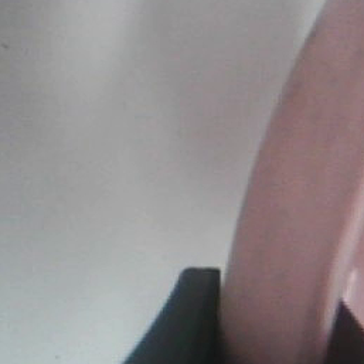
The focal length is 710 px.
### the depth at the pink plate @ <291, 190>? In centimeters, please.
8.2 cm

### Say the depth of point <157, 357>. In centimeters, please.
8.8 cm

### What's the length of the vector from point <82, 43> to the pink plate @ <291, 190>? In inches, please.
4.7 in

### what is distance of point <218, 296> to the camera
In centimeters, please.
10.3 cm

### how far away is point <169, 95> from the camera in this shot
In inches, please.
8.2 in

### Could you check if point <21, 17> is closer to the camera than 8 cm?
nope

